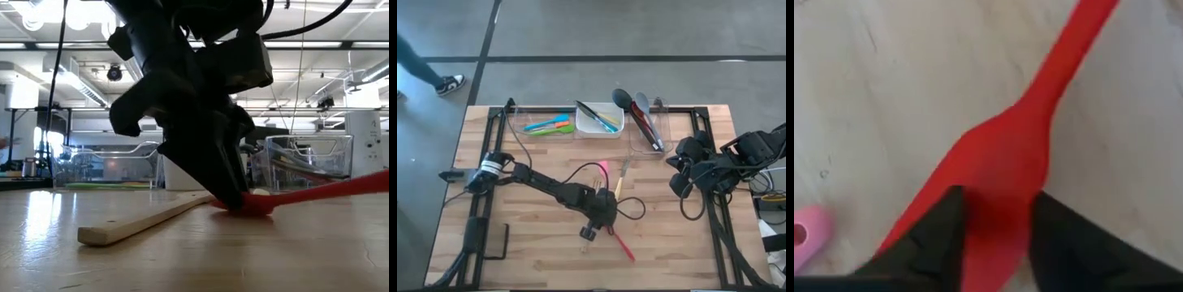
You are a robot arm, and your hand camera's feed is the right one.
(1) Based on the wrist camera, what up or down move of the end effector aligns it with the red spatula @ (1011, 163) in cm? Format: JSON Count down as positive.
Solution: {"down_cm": -1.0}
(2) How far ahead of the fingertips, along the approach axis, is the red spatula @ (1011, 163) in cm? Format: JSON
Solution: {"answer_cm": 0.7}
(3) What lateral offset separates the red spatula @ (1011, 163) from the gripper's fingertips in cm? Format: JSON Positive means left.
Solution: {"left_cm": -0.5}
